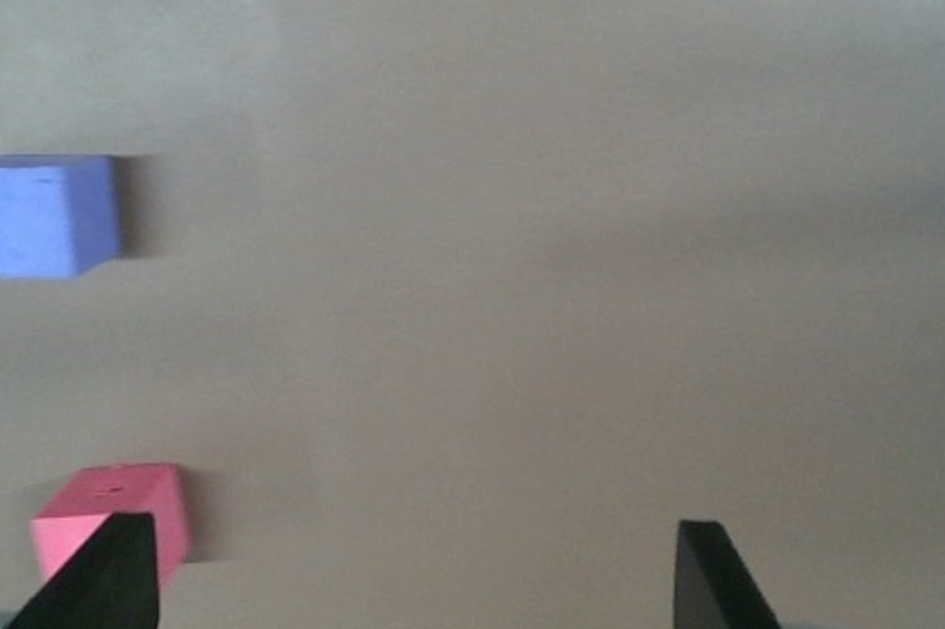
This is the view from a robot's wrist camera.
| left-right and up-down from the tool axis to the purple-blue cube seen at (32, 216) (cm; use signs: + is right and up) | (-22, 5) |
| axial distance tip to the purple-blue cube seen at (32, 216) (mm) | 292 |
